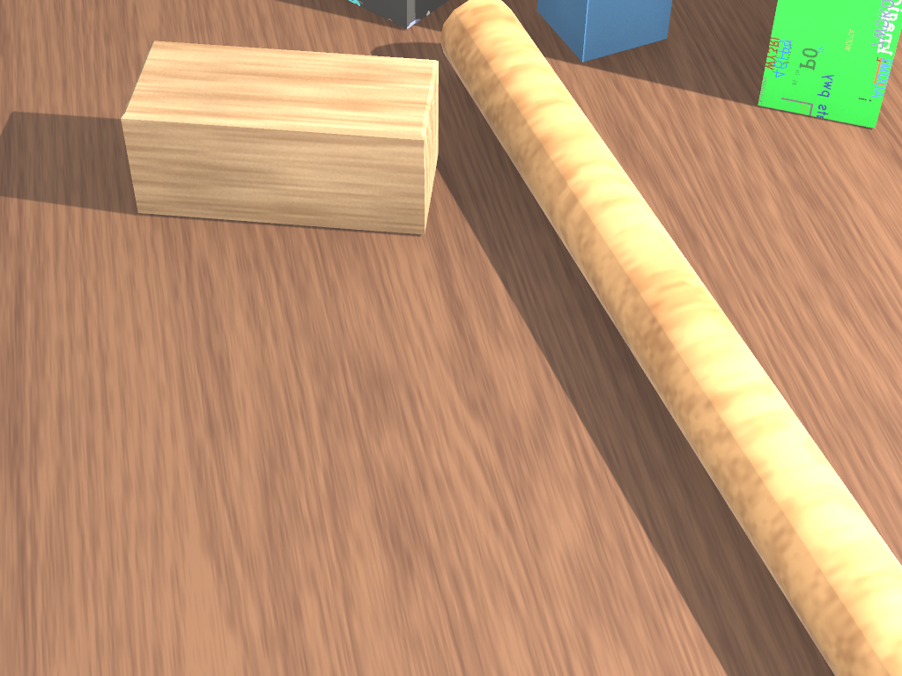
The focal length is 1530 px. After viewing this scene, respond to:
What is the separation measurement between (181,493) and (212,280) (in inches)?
2.92

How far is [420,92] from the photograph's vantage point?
0.423 metres

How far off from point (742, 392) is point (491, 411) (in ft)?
0.214

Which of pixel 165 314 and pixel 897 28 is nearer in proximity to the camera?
pixel 165 314

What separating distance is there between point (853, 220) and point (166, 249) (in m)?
0.196

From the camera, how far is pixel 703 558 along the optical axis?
35.9 centimetres

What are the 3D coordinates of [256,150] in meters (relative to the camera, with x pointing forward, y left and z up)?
(0.419, 0.053, 0.051)

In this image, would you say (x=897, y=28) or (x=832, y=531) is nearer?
(x=832, y=531)

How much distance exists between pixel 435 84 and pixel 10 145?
133 millimetres

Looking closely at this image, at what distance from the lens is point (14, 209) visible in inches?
17.39

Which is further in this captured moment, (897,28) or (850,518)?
(897,28)

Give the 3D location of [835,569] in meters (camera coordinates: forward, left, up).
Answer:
(0.328, -0.082, -0.050)

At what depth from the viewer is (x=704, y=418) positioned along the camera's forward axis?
1.191ft

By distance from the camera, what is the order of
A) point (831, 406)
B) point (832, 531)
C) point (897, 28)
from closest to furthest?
point (832, 531) < point (831, 406) < point (897, 28)

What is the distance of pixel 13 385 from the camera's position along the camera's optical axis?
1.295ft

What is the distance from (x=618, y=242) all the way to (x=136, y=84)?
0.461ft

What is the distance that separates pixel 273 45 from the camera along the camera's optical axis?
49.9 cm

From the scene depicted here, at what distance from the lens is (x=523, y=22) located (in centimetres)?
50.9

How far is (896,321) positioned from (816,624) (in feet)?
0.378

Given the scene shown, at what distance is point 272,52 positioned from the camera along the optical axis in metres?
0.435

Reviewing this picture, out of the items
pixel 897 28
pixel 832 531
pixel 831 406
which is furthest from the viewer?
pixel 897 28

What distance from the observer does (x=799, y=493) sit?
341 mm

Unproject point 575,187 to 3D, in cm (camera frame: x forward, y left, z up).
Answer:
(41.5, -3.4, 4.1)
